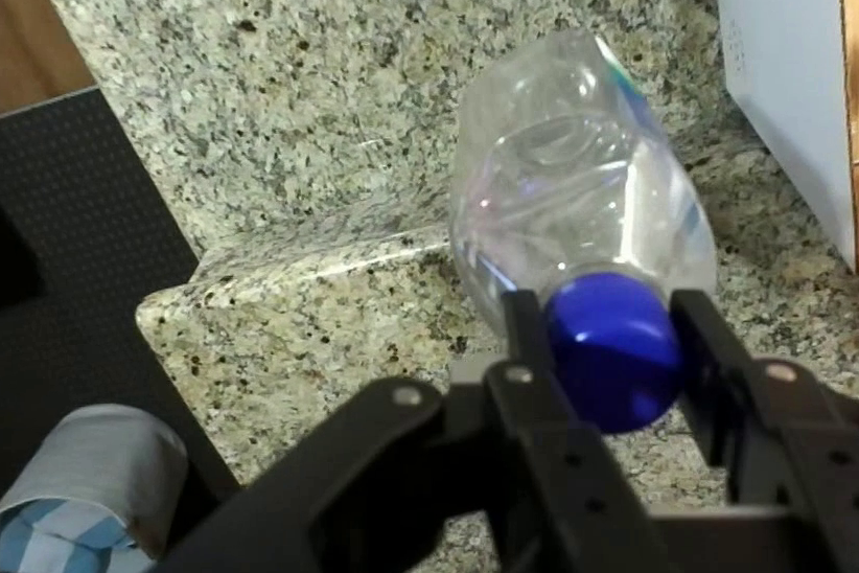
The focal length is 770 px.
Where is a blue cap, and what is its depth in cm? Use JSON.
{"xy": [614, 364], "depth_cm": 15.5}
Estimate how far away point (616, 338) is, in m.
0.154
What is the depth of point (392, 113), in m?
0.592
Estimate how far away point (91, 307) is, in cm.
173.9
